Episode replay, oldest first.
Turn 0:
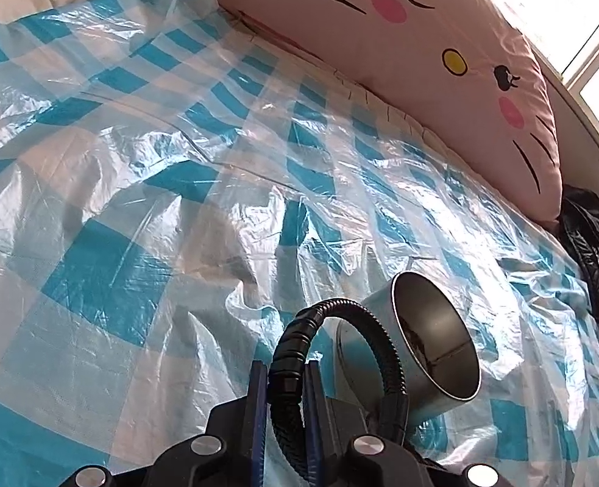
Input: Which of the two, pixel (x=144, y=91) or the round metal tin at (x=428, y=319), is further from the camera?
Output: Pixel (x=144, y=91) sits farther back.
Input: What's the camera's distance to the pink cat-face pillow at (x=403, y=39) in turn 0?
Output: 73.1 cm.
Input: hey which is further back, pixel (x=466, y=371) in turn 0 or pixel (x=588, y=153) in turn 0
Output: Pixel (x=588, y=153) in turn 0 sits farther back.
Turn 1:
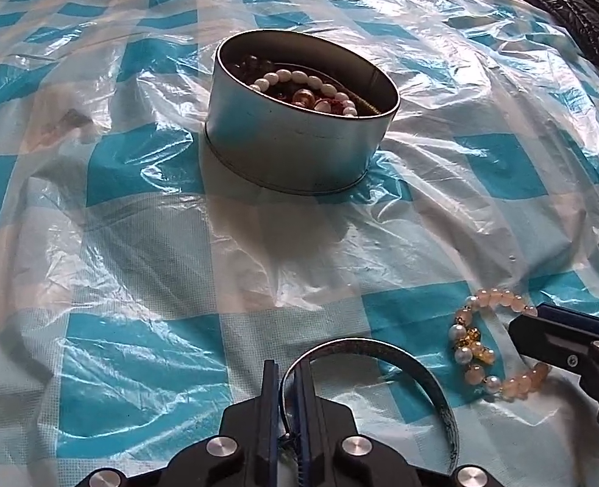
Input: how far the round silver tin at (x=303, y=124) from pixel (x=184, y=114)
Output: I'd say 8.0 cm.
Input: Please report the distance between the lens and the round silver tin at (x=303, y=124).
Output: That's 15.6 cm.
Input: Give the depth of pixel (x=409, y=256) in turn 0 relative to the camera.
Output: About 36.9 cm from the camera.
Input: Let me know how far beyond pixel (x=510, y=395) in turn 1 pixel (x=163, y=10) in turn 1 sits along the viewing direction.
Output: Close to 20.1 cm.
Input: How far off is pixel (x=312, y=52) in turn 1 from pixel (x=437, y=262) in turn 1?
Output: It comes to 14.7 cm.
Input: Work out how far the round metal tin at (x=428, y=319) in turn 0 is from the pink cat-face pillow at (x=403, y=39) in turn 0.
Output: The distance is about 70.0 cm.
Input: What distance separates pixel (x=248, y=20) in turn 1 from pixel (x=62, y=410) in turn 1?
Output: About 34.6 cm, straight-line.
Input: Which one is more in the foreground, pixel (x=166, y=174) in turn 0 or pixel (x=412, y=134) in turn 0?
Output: Closer: pixel (x=166, y=174) in turn 0
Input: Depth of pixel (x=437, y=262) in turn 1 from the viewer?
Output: Looks like 16.7 cm.
